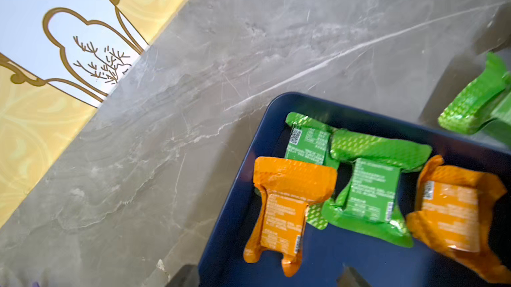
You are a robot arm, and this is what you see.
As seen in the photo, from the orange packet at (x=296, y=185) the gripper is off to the left.
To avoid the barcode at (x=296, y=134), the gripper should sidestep left.
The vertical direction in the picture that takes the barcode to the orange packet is down.
